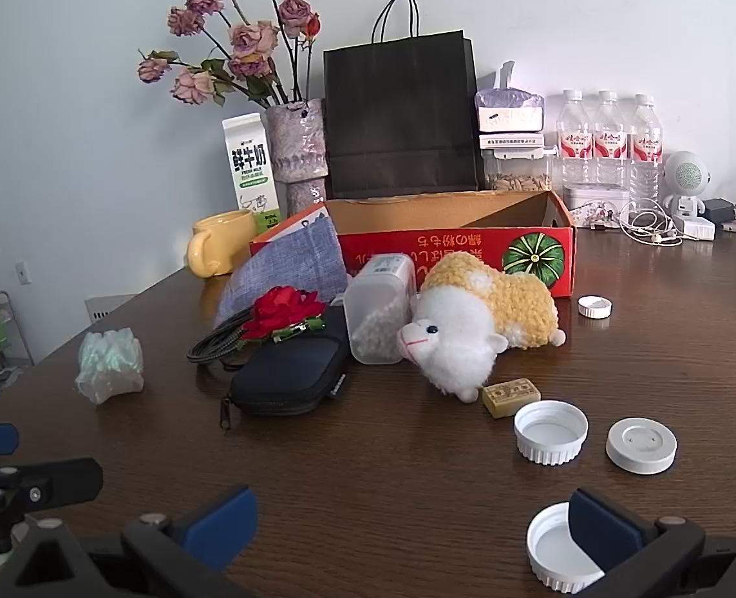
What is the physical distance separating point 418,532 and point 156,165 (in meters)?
1.131

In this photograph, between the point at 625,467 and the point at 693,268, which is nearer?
the point at 625,467

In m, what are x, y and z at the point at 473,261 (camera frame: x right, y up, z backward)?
(0.076, 0.029, -0.344)

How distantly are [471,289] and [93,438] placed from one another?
1.010 ft

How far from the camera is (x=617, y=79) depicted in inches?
27.56

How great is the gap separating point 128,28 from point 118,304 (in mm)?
793

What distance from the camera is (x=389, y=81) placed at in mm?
751

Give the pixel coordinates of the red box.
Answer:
[458, 242]

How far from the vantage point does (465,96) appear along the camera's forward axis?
705mm

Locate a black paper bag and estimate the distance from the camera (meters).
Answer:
[401, 118], 0.764 meters

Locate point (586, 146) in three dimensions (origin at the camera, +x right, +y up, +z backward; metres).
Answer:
(0.359, 0.272, -0.725)

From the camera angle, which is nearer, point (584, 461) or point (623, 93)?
point (584, 461)

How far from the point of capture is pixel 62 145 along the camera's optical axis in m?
1.165

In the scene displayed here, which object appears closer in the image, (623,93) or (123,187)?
(623,93)

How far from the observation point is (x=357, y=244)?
46.4cm

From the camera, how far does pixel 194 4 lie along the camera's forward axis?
0.629m

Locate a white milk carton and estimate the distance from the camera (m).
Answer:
(249, 167), 0.819 m

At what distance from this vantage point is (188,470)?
0.888 ft

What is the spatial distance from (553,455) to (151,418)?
28.8cm

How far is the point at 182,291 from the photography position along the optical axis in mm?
643
